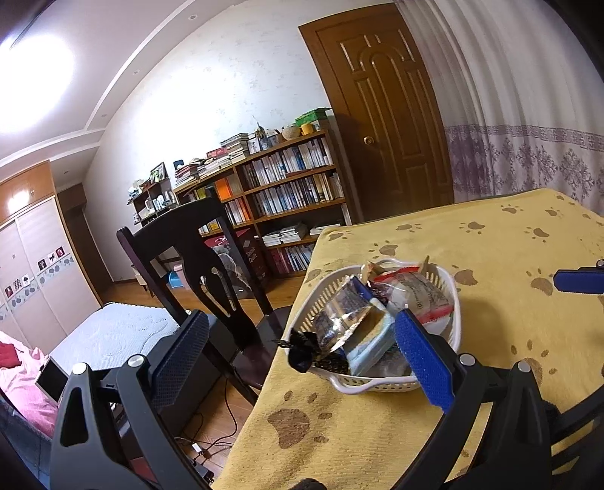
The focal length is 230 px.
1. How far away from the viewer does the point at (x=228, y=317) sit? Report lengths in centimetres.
74 centimetres
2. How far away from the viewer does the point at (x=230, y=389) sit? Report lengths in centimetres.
103 centimetres
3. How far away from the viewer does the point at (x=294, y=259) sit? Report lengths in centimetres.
205 centimetres
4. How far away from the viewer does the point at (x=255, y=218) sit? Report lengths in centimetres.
198 centimetres
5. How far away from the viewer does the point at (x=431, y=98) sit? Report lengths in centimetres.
129 centimetres
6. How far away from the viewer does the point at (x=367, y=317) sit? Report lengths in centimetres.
19 centimetres
